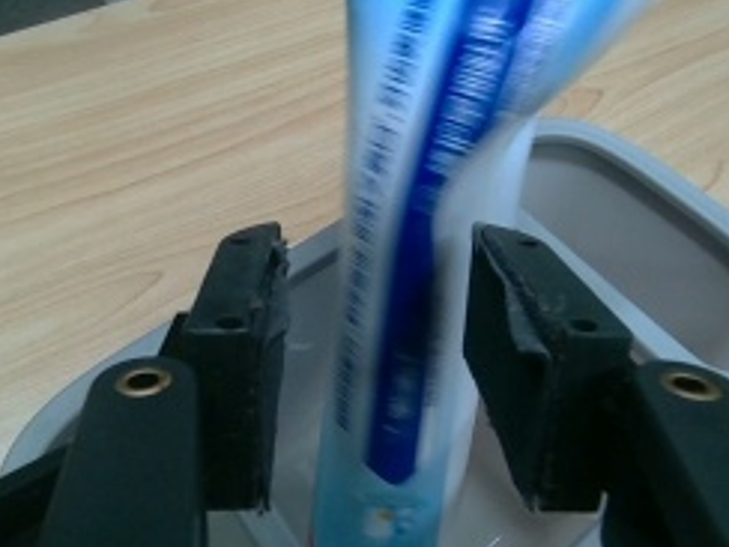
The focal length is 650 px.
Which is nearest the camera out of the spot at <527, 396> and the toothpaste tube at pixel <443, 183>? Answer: The spot at <527, 396>
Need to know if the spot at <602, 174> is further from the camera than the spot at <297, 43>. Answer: No
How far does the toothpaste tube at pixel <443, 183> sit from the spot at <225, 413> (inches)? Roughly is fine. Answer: About 2 inches
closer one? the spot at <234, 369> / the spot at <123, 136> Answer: The spot at <234, 369>
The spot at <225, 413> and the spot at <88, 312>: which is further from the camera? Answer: The spot at <88, 312>
